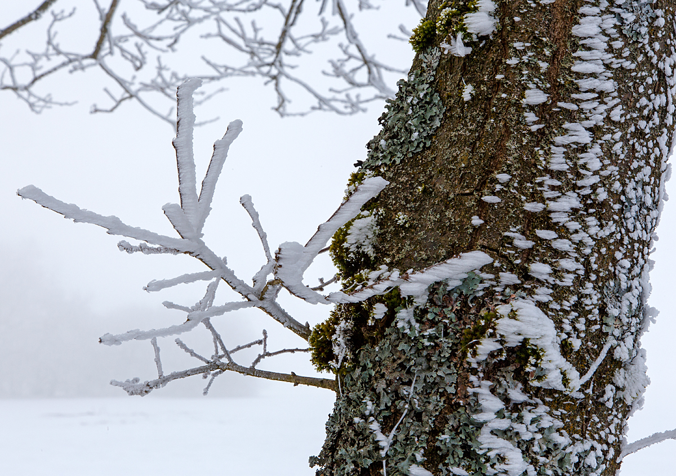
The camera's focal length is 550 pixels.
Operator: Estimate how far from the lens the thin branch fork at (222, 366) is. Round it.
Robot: roughly 51 cm
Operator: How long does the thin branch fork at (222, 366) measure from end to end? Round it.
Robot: roughly 20 cm
